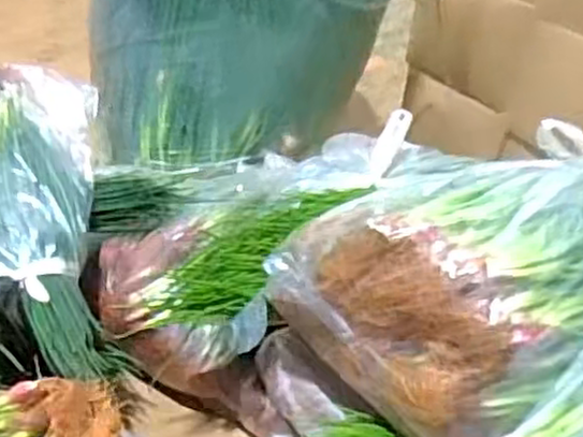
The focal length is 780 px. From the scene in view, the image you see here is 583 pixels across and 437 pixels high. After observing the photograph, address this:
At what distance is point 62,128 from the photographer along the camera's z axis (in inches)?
40.44

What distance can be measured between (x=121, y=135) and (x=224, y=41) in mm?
218

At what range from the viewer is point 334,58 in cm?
125.7

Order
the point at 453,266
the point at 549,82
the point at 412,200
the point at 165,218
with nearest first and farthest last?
the point at 453,266 → the point at 412,200 → the point at 165,218 → the point at 549,82

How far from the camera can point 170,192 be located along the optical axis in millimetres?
1044

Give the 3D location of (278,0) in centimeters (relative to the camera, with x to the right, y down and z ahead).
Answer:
(-2.7, -31.6, 118.9)

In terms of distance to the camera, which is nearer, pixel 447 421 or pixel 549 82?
pixel 447 421

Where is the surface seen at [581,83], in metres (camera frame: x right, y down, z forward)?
(0.405, -0.194, 1.297)

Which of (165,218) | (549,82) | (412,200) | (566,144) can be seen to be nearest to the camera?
(412,200)

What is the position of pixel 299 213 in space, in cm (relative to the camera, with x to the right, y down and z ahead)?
(0.3, -0.5, 92.3)

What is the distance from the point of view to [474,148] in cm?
144.8

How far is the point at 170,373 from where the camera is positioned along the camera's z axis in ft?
3.187

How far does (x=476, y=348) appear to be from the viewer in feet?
2.238

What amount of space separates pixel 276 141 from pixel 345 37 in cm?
18.2

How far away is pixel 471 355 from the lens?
68.7cm

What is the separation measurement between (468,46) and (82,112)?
64.7 centimetres

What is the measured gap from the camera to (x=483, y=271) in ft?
2.221

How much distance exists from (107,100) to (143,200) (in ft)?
0.883

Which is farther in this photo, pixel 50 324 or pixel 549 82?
pixel 549 82

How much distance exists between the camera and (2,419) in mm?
582

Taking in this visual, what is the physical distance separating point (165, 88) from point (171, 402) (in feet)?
1.536

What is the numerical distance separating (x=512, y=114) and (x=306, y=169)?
1.481 feet
